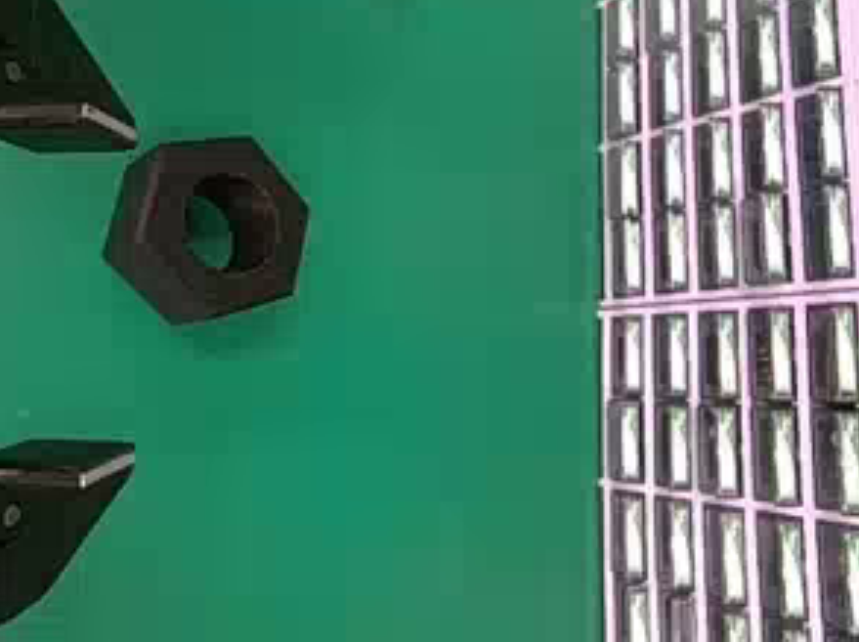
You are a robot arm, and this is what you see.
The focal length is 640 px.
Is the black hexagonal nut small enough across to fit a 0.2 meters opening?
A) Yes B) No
A)
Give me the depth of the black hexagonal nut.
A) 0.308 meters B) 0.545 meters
A)
